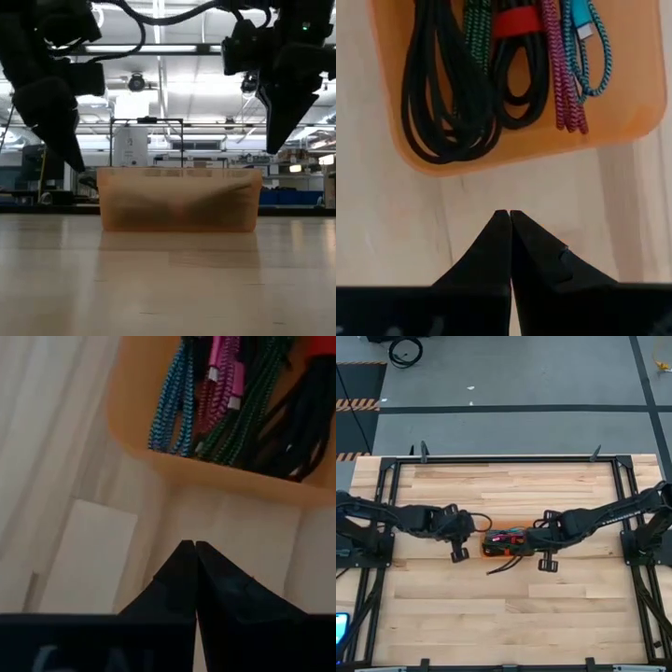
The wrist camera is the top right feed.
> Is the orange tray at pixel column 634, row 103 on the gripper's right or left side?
right
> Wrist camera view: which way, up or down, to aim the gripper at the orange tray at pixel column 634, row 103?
up
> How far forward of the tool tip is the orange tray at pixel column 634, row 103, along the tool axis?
12 centimetres
